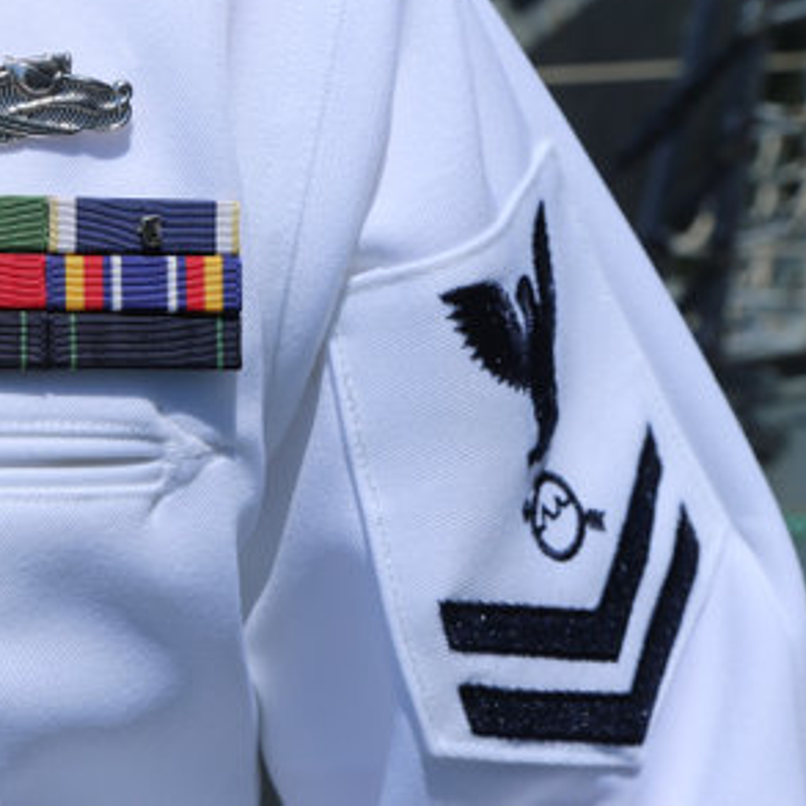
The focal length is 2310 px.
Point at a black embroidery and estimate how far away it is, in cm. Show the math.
Location: (562, 540)
Edge pixels: (540, 204), (590, 738)
Apparent span = sqrt((590 - 540)^2 + (738 - 204)^2) = 536 px
Real span ≈ 9.5 cm
Distance from the camera = focal length * real span / apparent span = 2310 * 9.5 / 536 = 40.9 cm
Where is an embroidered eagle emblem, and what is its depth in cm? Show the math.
Location: (515, 334)
Edge pixels: (537, 460), (540, 207)
Apparent span = sqrt((540 - 537)^2 + (460 - 207)^2) = 253 px
Real span ≈ 4.4 cm
Distance from the camera = focal length * real span / apparent span = 2310 * 4.4 / 253 = 40.2 cm
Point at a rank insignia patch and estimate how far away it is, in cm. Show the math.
Location: (524, 493)
Edge pixels: (474, 240), (573, 763)
Apparent span = sqrt((573 - 474)^2 + (763 - 240)^2) = 532 px
Real span ≈ 9.3 cm
Distance from the camera = focal length * real span / apparent span = 2310 * 9.3 / 532 = 40.4 cm
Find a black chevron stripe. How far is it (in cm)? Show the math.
Location: (595, 705)
Edge pixels: (482, 735), (697, 570)
Apparent span = sqrt((697 - 482)^2 + (735 - 570)^2) = 271 px
Real span ≈ 4.8 cm
Distance from the camera = focal length * real span / apparent span = 2310 * 4.8 / 271 = 40.9 cm
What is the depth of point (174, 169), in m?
0.38
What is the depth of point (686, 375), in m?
0.44
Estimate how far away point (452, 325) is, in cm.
39.9
